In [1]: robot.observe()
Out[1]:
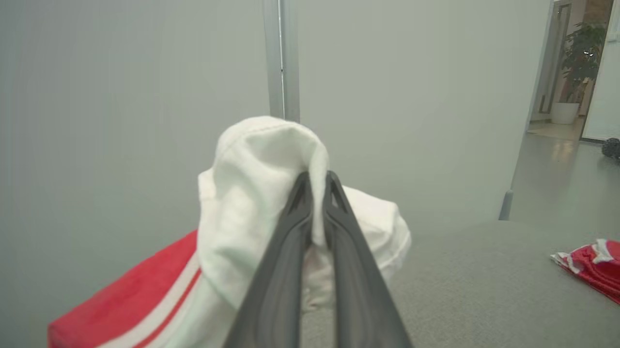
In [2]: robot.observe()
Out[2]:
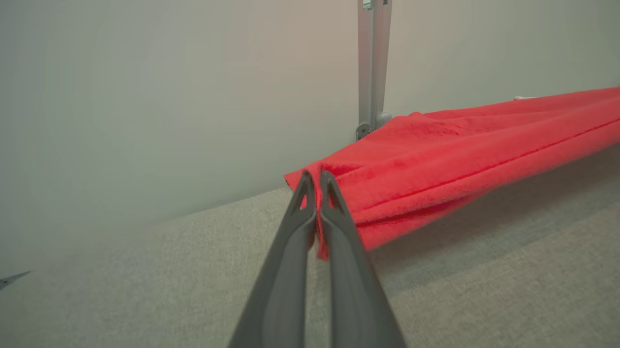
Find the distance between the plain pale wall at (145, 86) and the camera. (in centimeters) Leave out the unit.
38.2
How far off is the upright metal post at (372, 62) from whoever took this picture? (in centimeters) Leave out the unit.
45.3
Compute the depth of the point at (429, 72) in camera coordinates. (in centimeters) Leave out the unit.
50.6
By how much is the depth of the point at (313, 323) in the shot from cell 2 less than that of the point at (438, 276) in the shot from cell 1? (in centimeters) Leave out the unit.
23.3
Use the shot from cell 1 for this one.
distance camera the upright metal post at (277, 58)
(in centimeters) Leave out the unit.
47.4
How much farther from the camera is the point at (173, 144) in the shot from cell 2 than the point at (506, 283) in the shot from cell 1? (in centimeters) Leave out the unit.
10.2
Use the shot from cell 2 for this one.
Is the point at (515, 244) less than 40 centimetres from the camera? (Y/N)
Y
